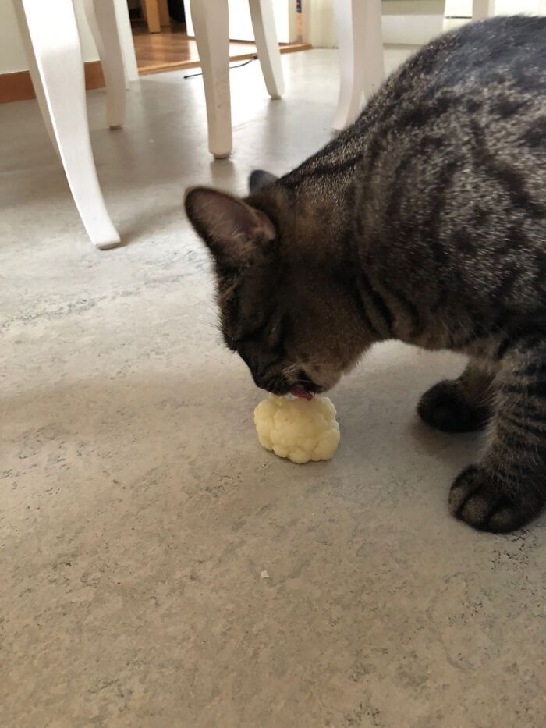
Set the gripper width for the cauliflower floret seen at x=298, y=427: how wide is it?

4.2 centimeters

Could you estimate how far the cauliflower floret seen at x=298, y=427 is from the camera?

46.3 centimeters

